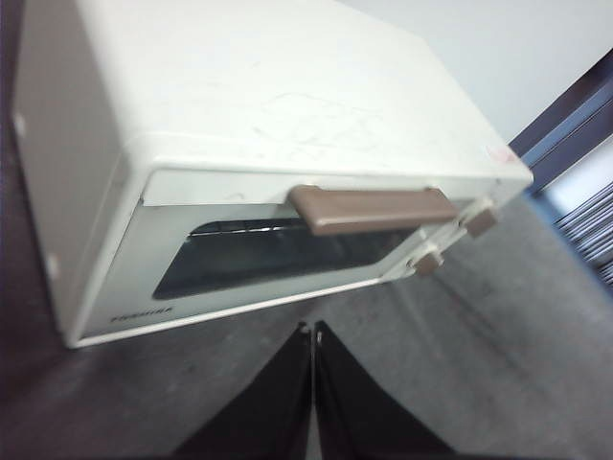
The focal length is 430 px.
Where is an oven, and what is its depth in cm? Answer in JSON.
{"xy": [288, 106], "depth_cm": 23.9}
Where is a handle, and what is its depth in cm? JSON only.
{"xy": [374, 207], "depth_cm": 25.1}
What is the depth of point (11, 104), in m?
0.397
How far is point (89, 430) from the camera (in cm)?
27.9
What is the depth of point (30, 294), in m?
0.308
